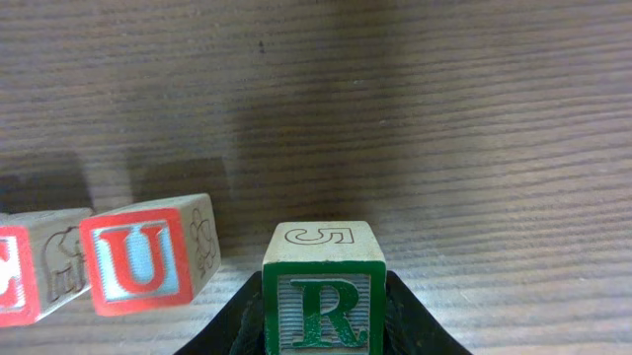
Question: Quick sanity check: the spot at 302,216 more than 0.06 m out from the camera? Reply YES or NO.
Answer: YES

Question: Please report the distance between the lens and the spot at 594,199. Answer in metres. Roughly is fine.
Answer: 0.13

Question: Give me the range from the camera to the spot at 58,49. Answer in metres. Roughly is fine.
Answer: 0.12

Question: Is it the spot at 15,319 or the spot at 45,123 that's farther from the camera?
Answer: spot at 45,123

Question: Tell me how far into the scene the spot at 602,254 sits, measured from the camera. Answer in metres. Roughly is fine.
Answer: 0.13

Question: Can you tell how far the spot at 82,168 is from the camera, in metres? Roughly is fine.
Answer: 0.12

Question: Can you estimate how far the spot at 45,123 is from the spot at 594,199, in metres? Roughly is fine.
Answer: 0.22

